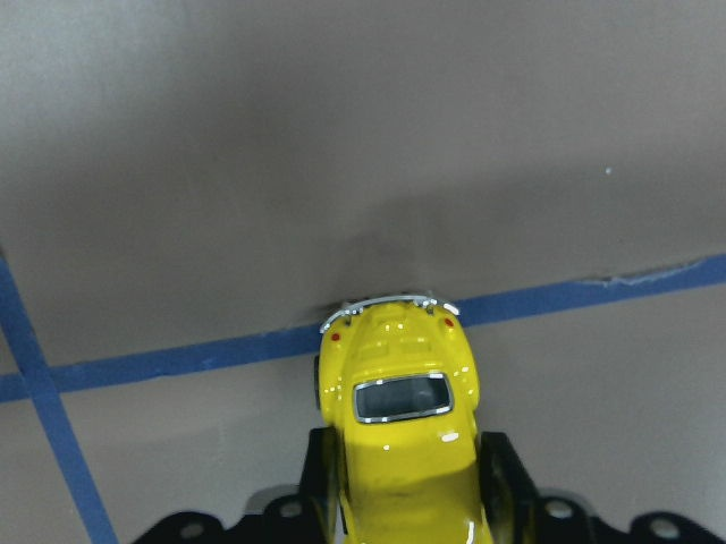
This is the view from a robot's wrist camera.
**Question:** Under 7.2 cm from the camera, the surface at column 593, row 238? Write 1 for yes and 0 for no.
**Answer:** 0

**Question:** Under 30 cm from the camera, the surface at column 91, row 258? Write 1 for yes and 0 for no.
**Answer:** 1

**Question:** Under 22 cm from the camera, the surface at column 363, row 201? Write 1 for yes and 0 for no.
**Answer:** 1

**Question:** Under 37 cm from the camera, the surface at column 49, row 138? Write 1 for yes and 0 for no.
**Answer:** 1

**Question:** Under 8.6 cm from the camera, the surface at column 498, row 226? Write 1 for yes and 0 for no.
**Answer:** 0

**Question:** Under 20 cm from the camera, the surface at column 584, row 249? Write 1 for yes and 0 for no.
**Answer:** 1

